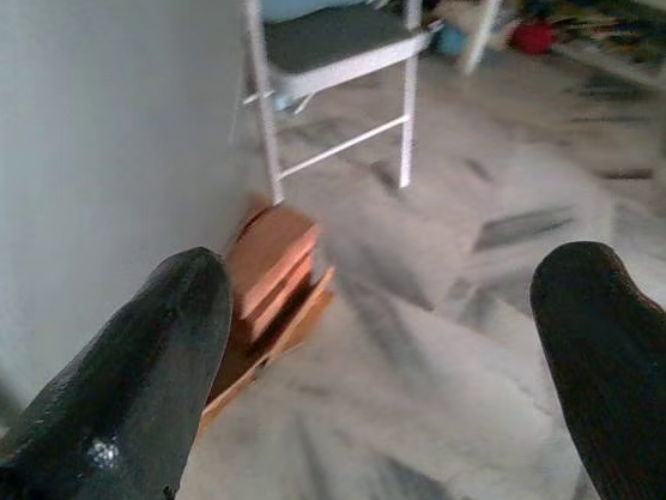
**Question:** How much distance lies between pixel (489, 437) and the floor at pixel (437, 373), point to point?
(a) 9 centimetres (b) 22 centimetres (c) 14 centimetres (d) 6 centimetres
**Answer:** (c) 14 centimetres

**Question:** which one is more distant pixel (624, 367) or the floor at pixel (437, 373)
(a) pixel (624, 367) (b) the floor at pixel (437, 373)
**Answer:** (b) the floor at pixel (437, 373)

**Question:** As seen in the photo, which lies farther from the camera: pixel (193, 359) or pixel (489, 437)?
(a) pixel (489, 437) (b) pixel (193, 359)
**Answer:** (a) pixel (489, 437)

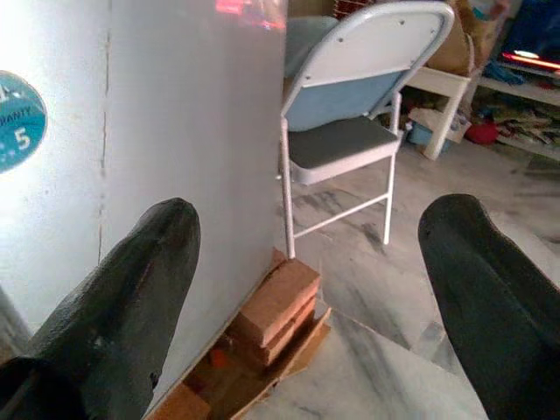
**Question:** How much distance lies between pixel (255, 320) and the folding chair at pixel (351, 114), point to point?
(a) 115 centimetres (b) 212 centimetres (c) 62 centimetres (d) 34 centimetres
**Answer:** (c) 62 centimetres

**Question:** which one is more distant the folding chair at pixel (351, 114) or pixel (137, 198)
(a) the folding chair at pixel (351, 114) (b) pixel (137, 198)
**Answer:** (a) the folding chair at pixel (351, 114)

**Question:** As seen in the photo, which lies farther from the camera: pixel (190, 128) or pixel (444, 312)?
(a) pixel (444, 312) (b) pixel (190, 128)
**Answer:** (b) pixel (190, 128)

